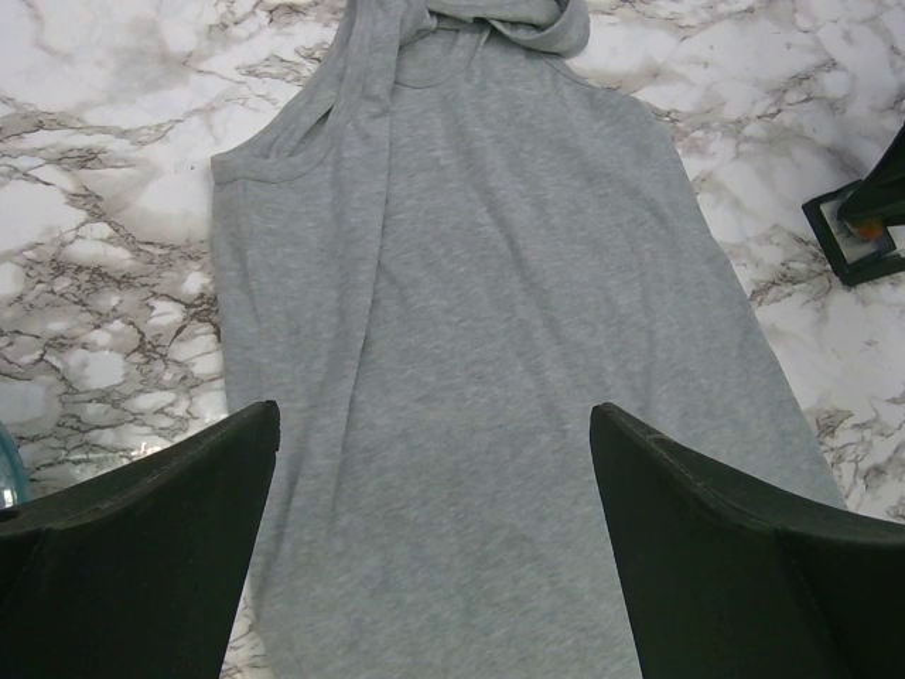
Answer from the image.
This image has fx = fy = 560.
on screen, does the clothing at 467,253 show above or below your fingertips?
In the image, the clothing at 467,253 is above the fingertips.
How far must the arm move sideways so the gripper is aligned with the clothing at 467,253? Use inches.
It's 0.6 in right.
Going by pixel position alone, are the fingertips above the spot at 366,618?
Yes.
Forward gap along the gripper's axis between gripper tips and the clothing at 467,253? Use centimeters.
About 20.8 cm along the axis.
